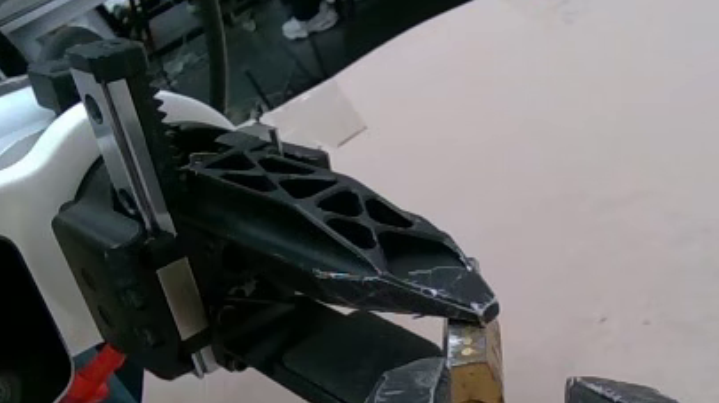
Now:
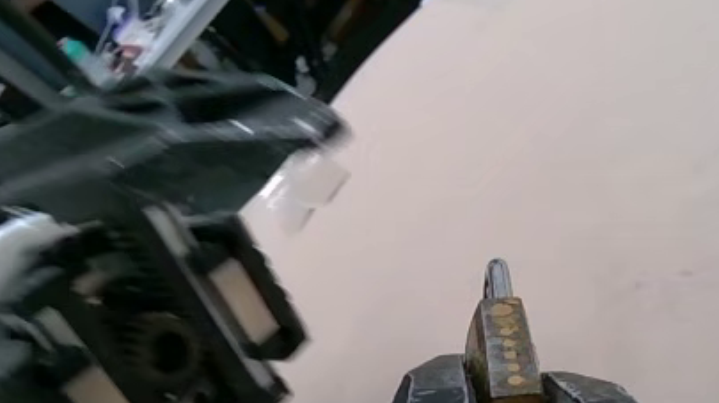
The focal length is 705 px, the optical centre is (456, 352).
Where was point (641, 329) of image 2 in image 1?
[595, 357]
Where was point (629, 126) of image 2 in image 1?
[637, 180]
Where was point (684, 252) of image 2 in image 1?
[651, 305]
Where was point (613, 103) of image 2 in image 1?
[629, 155]
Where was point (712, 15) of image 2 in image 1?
out of view
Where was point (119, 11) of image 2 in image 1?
out of view
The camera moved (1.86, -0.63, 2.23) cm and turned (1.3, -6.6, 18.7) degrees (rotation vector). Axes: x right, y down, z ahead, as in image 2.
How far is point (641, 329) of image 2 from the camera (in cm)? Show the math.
Same point in image 1: (595, 357)
Lens distortion: small
Corrected for the turn = (595, 357) rotated by (-1.3, 6.6, -18.7) degrees = (677, 314)
Disparity in x = 677 - 641 = 36 px
Pixels from centre = 677 - 456 = 221 px
Depth = (focal length * move right - pixels from centre * move ahead) / disparity = (705 * 1.86 - 221 * 2.23) / 36 = (1311.3 - 492.83) / 36 = 818.47 / 36 = 22.7 cm
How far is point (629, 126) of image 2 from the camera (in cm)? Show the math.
Same point in image 1: (637, 180)
Lens distortion: small
Corrected for the turn = (637, 180) rotated by (-1.3, 6.6, -18.7) degrees = (659, 128)
Disparity in x = 659 - 629 = 30 px
Pixels from centre = 659 - 456 = 203 px
Depth = (focal length * move right - pixels from centre * move ahead) / disparity = (705 * 1.86 - 203 * 2.23) / 30 = (1311.3 - 452.69) / 30 = 858.61 / 30 = 28.6 cm
